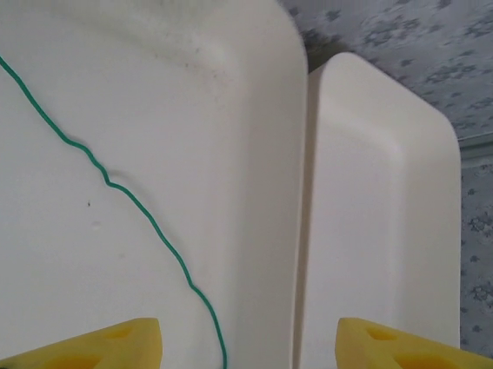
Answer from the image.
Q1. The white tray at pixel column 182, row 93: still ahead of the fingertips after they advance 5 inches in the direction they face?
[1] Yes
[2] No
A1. [1] Yes

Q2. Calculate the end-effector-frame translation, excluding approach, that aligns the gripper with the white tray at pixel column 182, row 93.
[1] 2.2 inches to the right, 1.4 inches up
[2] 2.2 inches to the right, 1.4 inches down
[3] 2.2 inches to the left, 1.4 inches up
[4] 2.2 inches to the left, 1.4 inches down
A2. [3] 2.2 inches to the left, 1.4 inches up

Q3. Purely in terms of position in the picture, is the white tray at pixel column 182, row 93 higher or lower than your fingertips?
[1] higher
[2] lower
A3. [1] higher

